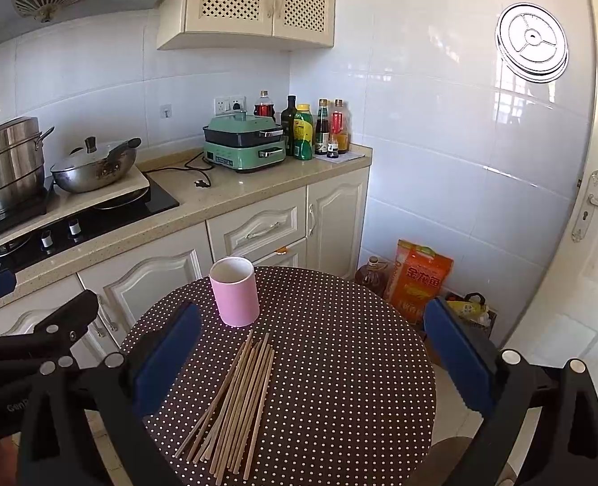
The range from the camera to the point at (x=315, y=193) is 1.056 m.
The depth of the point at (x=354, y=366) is 0.431 m.
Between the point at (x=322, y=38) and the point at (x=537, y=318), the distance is 1.546 m.
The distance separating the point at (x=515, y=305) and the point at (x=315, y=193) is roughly 1.024 m.
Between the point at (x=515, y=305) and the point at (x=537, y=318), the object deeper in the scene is the point at (x=515, y=305).
